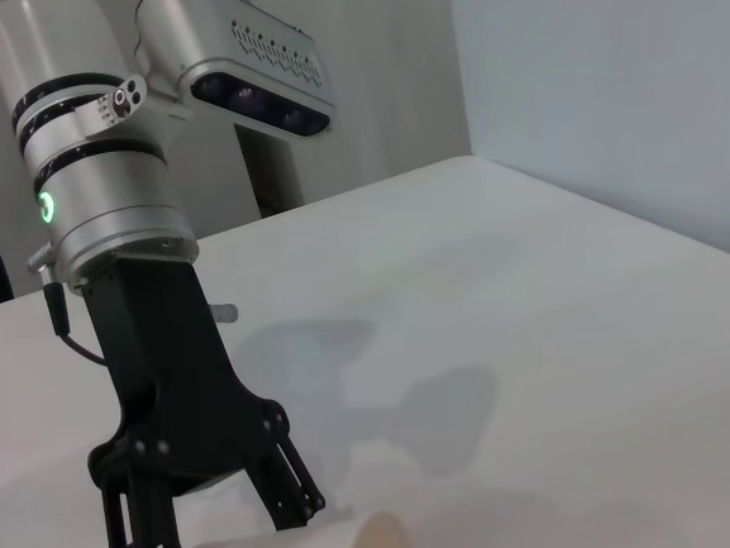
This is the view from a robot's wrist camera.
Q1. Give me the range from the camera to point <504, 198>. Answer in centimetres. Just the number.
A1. 71.6

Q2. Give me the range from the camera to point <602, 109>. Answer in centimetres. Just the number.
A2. 61.7

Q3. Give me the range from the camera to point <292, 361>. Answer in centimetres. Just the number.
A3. 52.5

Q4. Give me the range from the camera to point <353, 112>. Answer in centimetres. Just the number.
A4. 124.9

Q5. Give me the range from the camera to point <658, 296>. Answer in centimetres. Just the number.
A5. 51.0

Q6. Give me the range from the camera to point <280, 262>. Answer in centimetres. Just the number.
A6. 67.9

